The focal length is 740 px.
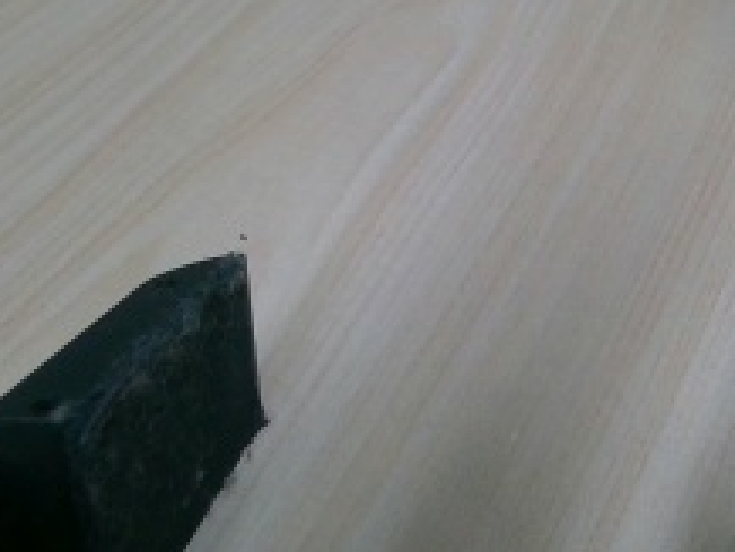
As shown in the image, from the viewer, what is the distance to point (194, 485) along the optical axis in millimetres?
85

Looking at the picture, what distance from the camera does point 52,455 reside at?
6.6cm

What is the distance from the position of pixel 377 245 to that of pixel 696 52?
9.6cm

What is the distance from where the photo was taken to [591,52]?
0.179 meters

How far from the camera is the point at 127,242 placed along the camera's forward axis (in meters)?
0.171

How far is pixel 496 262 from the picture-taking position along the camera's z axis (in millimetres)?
151

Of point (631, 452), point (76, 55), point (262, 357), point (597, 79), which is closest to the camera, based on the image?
point (631, 452)

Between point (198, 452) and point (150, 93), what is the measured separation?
133 mm

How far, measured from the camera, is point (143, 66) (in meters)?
0.202

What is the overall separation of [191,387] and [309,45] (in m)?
0.134

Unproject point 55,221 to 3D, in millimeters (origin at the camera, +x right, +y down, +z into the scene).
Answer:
(-67, -12, 178)

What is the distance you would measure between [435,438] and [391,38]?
0.357 feet

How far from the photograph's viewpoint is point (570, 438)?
129 mm

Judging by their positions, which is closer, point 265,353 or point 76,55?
point 265,353

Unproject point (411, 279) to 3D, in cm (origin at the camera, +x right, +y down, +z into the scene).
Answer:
(1.0, 0.1, 15.3)

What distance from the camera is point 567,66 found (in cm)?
17.8

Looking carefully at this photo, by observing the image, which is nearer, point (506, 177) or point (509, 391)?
point (509, 391)

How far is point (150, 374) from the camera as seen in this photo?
0.246 feet

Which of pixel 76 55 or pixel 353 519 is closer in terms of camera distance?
pixel 353 519

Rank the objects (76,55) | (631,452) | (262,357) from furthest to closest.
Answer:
(76,55), (262,357), (631,452)

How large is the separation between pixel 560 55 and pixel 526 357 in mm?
84

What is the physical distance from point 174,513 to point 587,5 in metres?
0.165

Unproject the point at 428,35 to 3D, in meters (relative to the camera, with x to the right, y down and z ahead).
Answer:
(0.016, -0.063, 0.191)
